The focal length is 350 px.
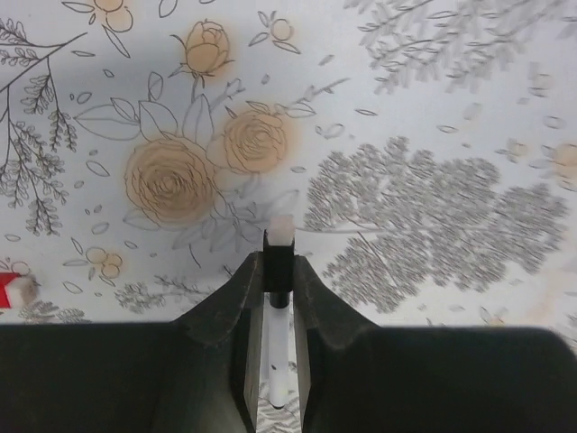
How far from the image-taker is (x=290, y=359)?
0.180 m

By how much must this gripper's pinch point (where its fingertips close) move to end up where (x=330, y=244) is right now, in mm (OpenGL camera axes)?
(25, 6, -19)

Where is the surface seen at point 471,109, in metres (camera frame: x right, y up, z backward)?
(0.080, 0.046, -0.148)

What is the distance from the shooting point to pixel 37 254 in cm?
16.3

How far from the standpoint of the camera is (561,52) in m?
0.141

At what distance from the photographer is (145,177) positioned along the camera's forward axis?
0.152 metres

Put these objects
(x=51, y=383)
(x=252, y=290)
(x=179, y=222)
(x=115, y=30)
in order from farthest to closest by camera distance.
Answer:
(x=179, y=222) → (x=115, y=30) → (x=252, y=290) → (x=51, y=383)

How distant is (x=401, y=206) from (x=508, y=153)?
5.2cm

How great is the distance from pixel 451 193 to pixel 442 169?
0.013 meters

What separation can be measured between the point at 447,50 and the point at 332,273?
4.26 inches

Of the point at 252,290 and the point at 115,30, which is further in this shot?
the point at 115,30

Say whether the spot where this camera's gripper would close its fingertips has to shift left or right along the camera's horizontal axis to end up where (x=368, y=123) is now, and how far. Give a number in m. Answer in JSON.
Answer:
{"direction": "right", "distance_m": 0.038}

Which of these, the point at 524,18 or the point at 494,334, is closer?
the point at 494,334

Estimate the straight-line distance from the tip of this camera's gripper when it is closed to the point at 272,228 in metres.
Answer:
0.021

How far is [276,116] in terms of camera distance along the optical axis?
0.145m

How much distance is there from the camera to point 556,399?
0.030m

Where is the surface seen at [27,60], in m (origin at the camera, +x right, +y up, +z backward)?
(-0.096, 0.060, -0.132)

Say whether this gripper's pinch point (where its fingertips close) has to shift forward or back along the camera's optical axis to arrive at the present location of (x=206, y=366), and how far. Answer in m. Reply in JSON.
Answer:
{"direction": "back", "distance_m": 0.102}

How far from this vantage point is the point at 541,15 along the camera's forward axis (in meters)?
0.136

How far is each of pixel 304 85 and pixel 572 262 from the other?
16.5 centimetres

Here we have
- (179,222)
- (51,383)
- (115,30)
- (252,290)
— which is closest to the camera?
(51,383)

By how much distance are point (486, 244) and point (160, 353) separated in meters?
0.180

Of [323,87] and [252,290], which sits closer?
[252,290]

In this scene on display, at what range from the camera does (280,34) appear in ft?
0.437

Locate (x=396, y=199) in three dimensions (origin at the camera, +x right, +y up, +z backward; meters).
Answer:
(0.052, 0.009, -0.162)

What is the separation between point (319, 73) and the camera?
13.9cm

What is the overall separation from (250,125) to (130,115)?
0.048 m
